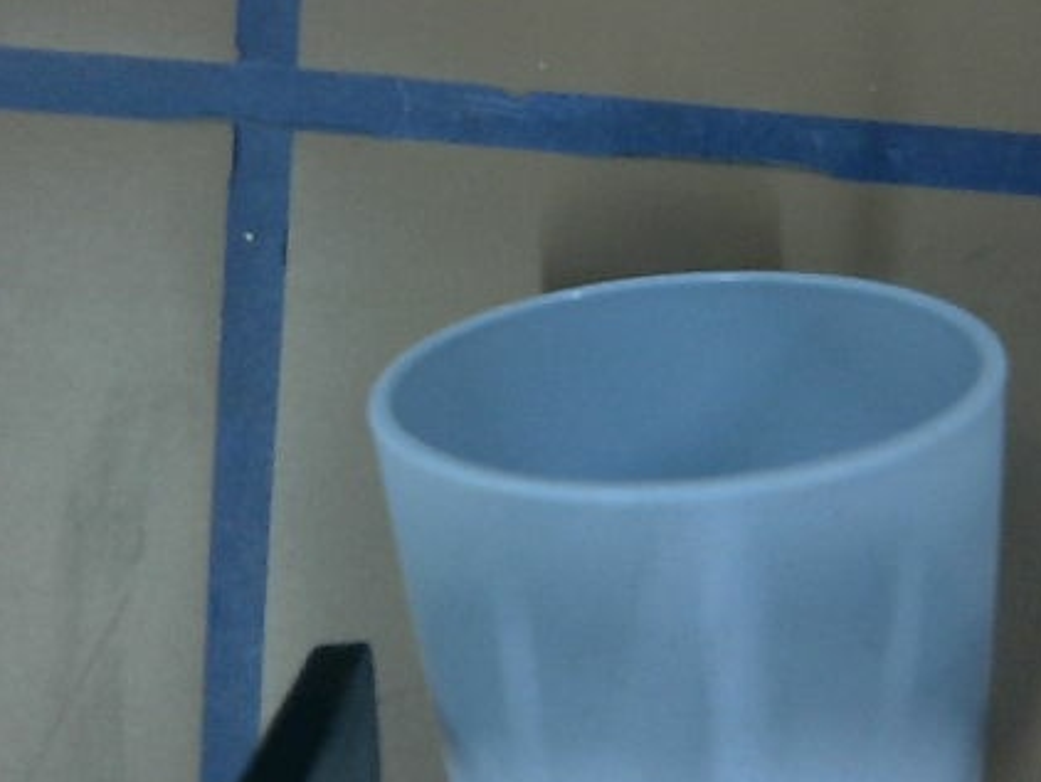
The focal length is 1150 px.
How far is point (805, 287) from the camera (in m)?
0.182
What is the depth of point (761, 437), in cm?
18.6
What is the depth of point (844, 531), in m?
0.133
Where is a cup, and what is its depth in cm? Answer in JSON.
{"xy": [696, 502], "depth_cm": 13.0}
